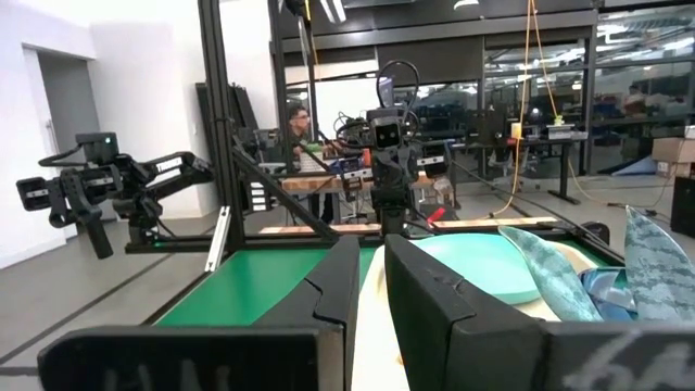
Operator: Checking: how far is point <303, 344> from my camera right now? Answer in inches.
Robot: 1.3 in, roughly.
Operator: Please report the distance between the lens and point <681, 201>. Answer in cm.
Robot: It's about 276.5 cm away.
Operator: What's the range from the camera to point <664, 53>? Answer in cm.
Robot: 417.9 cm or so.
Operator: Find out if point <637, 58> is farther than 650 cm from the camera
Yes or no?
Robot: No
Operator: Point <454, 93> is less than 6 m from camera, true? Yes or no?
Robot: Yes
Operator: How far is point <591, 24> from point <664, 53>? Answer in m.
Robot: 0.982 m or so.
